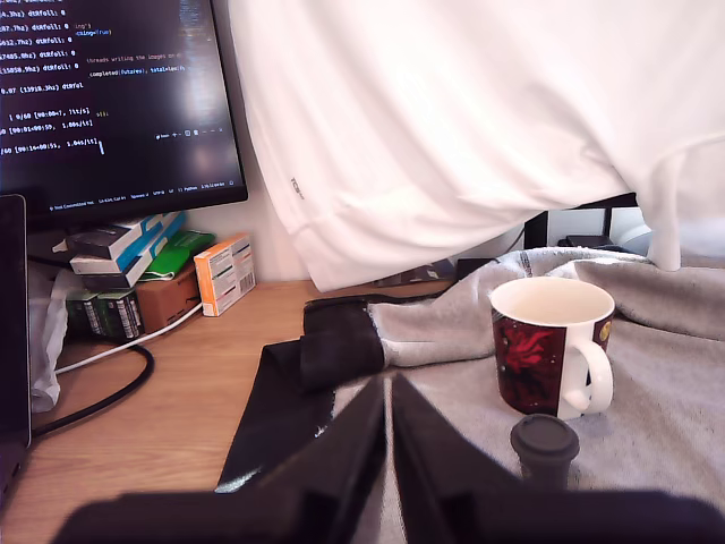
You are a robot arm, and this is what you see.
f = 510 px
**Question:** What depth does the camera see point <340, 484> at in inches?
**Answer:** About 3.2 in

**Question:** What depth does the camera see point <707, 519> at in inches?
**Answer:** About 2.1 in

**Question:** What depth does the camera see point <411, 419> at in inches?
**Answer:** About 4.1 in

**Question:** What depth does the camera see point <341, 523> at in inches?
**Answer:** About 3.0 in

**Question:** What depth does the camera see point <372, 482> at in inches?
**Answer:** About 4.2 in

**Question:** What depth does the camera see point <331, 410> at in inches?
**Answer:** About 16.0 in

